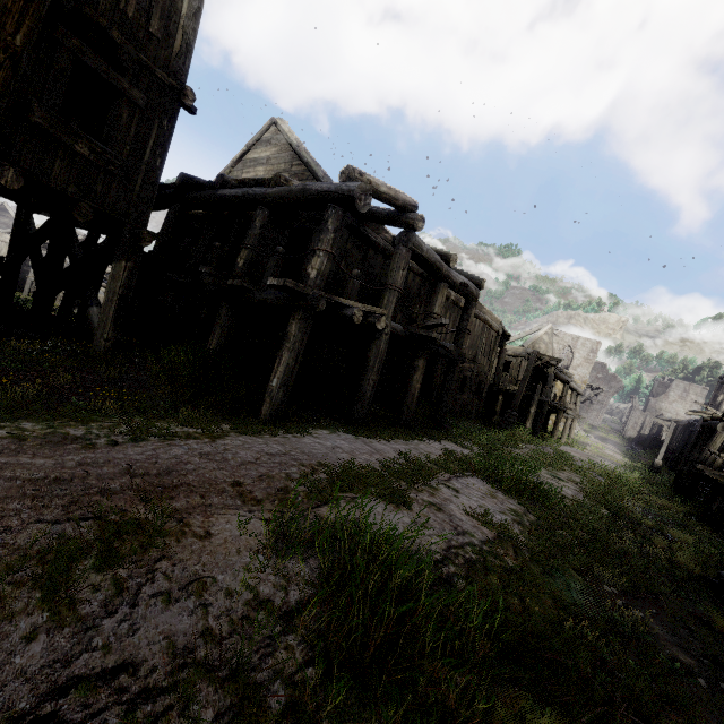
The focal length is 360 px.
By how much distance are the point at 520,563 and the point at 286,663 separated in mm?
3019

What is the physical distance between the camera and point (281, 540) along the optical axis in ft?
10.3

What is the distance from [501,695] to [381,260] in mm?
10597

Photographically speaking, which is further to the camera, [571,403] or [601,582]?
[571,403]

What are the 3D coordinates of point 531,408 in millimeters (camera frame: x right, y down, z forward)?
(10891, 3023, 23312)

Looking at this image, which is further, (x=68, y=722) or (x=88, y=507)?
(x=88, y=507)

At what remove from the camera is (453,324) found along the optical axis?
648 inches

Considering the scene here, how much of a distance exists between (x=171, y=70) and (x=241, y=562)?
8.56 metres

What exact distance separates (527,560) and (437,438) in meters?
5.32

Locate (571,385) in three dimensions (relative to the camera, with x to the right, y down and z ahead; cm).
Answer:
(1735, 192, 2994)

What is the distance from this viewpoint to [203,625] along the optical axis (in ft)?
7.16

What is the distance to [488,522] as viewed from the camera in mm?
4918

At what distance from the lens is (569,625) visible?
3.46 m

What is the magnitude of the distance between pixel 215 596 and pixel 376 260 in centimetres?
1023

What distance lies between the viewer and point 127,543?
2629 mm

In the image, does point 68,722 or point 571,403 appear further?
point 571,403

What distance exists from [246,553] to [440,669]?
5.29 ft

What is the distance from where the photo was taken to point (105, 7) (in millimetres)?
5887

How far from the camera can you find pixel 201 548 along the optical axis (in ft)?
9.18

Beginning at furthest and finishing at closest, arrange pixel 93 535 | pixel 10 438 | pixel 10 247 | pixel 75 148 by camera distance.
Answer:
pixel 10 247, pixel 75 148, pixel 10 438, pixel 93 535

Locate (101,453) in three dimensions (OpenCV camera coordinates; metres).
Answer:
(-2.62, 0.91, 3.64)

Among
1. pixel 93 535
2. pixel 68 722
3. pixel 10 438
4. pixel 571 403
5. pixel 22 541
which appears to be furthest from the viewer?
pixel 571 403

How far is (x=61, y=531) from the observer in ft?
8.36
